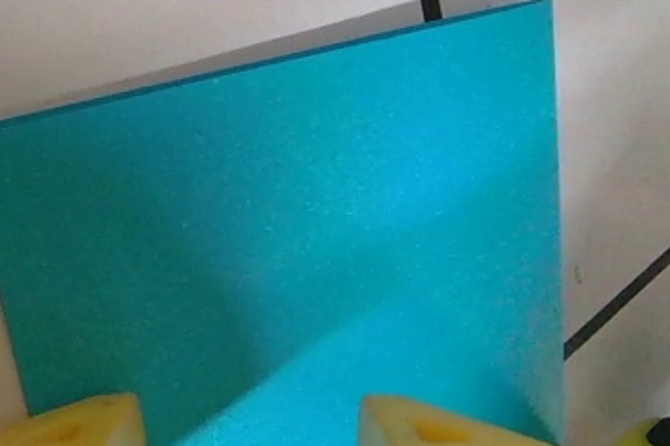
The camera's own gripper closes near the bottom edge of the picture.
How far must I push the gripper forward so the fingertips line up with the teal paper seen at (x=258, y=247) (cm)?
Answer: ~1.4 cm.
